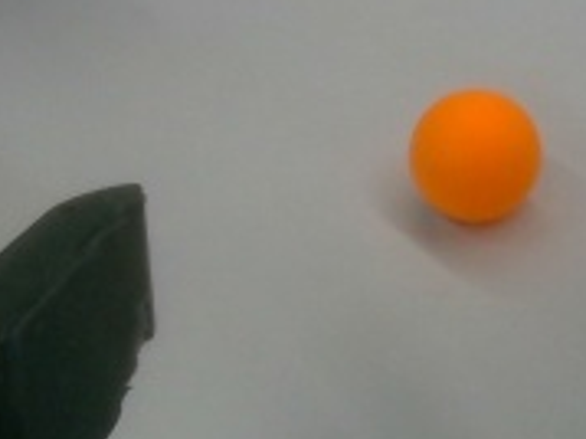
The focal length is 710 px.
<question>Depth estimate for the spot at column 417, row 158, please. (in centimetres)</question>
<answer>21.5 centimetres</answer>
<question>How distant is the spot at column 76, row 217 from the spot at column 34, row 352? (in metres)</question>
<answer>0.021 metres</answer>
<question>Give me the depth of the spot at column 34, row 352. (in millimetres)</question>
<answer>67 millimetres</answer>
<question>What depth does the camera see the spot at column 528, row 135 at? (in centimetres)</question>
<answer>20.6 centimetres</answer>
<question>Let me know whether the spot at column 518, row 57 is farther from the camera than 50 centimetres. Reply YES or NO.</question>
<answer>NO</answer>
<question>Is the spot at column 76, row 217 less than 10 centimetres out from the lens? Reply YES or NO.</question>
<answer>YES</answer>
